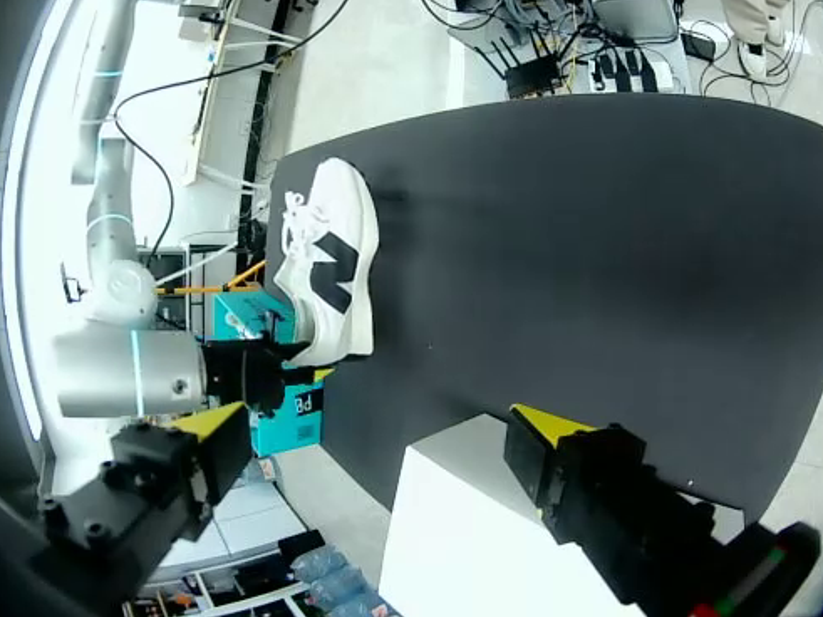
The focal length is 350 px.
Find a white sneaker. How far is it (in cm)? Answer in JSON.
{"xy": [329, 254], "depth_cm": 45.0}
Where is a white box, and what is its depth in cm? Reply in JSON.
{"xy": [500, 564], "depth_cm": 23.5}
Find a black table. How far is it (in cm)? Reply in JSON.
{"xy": [634, 260], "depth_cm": 28.2}
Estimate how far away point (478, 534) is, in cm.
25.8
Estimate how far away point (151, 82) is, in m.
2.513
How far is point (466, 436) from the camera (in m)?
0.360
